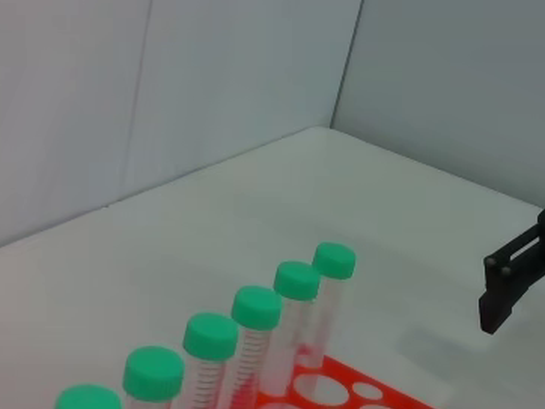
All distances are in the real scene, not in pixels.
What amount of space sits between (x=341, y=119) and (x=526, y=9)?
0.234 metres

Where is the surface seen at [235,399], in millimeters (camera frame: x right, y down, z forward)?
(-16, 85, 401)

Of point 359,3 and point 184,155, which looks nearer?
point 184,155

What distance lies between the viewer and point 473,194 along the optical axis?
36.29 inches

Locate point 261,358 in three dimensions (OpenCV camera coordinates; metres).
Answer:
(-0.005, 0.068, 0.401)

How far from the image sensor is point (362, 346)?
59.3 cm

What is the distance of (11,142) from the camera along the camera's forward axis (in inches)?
22.61

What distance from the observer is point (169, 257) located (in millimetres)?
645

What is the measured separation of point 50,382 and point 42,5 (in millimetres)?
219

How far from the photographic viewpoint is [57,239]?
0.635m

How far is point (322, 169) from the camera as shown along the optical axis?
890 mm

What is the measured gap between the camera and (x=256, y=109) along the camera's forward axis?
850mm

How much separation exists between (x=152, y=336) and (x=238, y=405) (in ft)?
0.518

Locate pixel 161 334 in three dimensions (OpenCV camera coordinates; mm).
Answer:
(-66, 78, 555)

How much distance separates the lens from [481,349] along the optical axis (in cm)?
62.3

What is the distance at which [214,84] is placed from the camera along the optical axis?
76.4cm

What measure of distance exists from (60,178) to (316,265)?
0.255 metres

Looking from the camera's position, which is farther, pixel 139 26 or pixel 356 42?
pixel 356 42

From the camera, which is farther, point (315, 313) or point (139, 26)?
point (139, 26)

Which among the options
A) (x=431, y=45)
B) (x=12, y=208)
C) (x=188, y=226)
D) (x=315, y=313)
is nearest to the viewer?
(x=315, y=313)

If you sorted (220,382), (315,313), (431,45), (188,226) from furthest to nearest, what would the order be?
(431,45) > (188,226) > (315,313) > (220,382)

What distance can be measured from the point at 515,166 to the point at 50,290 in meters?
0.537

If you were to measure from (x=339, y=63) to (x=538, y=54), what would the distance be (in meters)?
0.209
